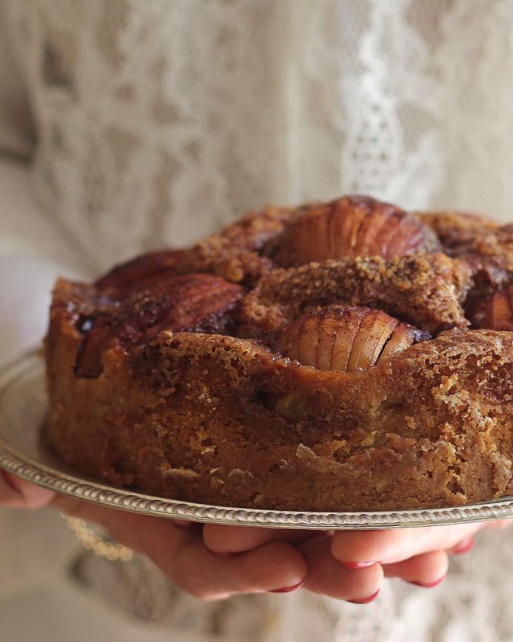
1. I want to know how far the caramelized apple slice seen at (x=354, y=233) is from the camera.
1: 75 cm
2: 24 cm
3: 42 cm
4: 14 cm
3
